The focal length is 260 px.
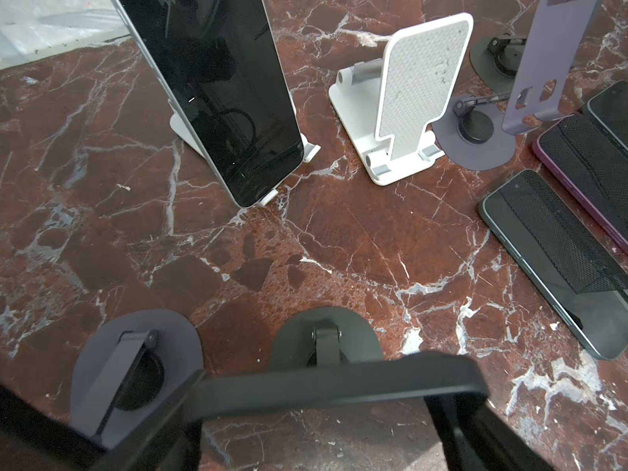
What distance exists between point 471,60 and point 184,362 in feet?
1.277

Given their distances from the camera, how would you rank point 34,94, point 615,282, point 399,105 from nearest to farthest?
1. point 399,105
2. point 615,282
3. point 34,94

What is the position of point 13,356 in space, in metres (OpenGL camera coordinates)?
(-0.200, -0.075, -0.183)

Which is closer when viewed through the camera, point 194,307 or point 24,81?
point 194,307

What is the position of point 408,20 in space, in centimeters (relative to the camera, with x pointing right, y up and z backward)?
(11.1, 23.5, -30.4)

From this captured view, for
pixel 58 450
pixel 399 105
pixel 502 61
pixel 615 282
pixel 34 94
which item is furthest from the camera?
pixel 502 61

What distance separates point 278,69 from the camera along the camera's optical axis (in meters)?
0.172

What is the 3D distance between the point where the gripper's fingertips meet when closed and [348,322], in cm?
10.7

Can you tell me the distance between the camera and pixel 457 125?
258mm

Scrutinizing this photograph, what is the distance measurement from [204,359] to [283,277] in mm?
76

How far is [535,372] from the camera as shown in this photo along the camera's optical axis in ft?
0.636

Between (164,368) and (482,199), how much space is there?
0.280 metres

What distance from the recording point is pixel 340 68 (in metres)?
0.275

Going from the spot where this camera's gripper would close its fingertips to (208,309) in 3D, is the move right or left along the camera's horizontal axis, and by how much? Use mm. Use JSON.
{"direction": "left", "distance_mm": 80}

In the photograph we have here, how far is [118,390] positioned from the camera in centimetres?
15.0

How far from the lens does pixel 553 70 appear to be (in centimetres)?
19.0

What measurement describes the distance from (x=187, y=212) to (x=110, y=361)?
0.107m

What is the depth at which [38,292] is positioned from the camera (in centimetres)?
19.6

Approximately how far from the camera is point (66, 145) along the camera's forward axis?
23.2 centimetres

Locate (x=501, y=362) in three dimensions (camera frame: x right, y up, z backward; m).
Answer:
(0.142, -0.089, -0.195)

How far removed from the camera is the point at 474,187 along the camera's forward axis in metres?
0.240

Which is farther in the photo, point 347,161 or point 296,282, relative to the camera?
point 347,161

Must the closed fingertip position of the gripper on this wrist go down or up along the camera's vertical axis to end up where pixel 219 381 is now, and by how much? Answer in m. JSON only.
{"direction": "up", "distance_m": 0.020}

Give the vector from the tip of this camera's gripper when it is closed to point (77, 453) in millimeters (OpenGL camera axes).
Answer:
(-85, -21, -1)

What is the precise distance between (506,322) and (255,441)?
0.202 metres

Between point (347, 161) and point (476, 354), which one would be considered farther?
point (347, 161)

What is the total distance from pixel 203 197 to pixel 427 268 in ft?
0.636
